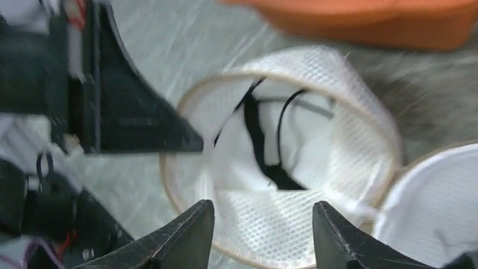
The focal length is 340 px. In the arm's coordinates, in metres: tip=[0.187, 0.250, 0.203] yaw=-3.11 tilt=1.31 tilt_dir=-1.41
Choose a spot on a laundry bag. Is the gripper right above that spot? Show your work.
Laundry bag: pixel (292, 122)
Going straight down, the gripper lands at: (362, 260)
Offset right in the picture: about -0.028 m
Offset up in the picture: about 0.101 m
Picture right, in the arm's axes = (cos(yaw), sin(yaw)) = (cos(-3.11), sin(-3.11)) = (-1.000, -0.032)
Picture up, in the arm's axes = (-sin(yaw), cos(yaw)) = (0.032, -1.000)
Move = offset right * picture right + offset up * picture up = -0.028 * (-1.000, -0.032) + 0.101 * (0.032, -1.000) = (0.031, -0.100) m
Target = tip + move = (0.187, 0.250) + (0.031, -0.100) = (0.218, 0.150) m
Length of the move = sqrt(0.031^2 + (-0.100)^2) = 0.105 m
Lined up (within 0.02 m)? 0.105 >= 0.02, so no
